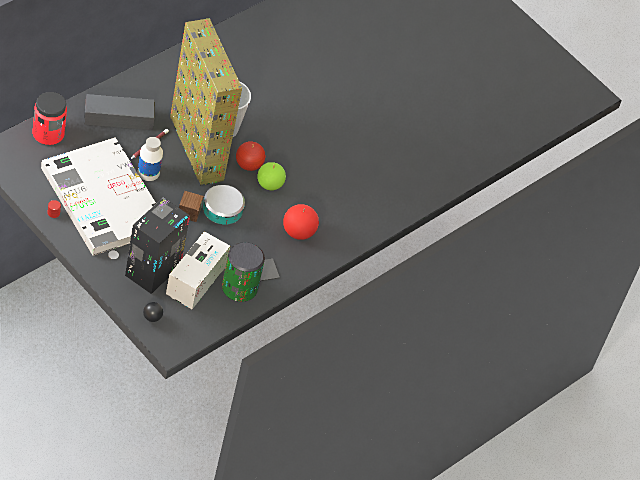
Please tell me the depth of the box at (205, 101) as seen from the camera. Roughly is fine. 14 ft
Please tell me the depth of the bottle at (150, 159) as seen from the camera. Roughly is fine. 15 ft
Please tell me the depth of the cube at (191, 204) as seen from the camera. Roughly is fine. 15 ft
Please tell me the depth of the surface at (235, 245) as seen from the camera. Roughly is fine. 14 ft
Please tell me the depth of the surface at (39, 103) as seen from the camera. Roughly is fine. 15 ft
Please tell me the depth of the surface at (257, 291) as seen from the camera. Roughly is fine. 14 ft
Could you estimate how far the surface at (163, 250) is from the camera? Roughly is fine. 14 ft
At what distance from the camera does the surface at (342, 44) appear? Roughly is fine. 16 ft
